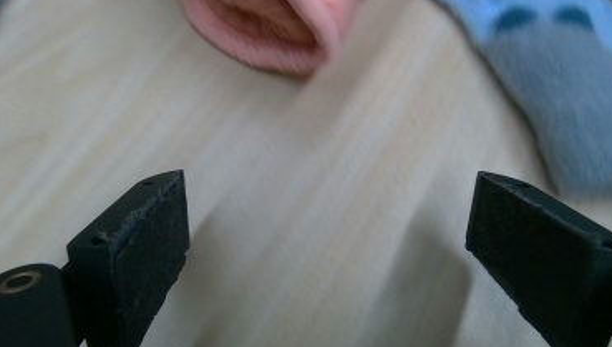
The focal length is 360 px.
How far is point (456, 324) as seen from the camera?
10.2 cm

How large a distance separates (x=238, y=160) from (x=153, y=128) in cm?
3.2

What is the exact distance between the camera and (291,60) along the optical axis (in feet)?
0.404

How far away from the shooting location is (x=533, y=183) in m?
0.120

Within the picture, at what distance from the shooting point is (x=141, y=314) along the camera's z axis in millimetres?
67

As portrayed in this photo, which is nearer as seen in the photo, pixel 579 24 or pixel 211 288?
pixel 211 288

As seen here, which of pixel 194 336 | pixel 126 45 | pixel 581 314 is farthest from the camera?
pixel 126 45

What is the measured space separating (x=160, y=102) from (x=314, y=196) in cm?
6.5

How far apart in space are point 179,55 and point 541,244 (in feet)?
0.419

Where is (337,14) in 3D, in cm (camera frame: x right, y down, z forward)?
(0.9, -4.7, 10.5)

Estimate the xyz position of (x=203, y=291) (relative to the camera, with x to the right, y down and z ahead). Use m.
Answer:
(-0.029, 0.033, 0.102)

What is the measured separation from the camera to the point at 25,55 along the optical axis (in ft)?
0.433

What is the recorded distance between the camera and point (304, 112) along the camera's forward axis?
0.127 meters

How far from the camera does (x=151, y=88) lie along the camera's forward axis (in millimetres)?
128

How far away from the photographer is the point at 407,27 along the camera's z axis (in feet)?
0.476

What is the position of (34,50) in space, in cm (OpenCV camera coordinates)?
(-10.4, -4.7, 13.3)

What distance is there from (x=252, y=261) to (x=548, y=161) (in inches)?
4.02

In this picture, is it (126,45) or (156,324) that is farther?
(126,45)

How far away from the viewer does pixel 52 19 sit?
14.0 cm

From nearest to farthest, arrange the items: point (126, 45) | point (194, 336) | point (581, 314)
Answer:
point (581, 314) → point (194, 336) → point (126, 45)

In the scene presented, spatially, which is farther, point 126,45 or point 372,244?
point 126,45

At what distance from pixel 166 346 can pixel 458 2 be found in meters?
0.162

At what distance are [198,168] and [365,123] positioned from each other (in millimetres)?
59
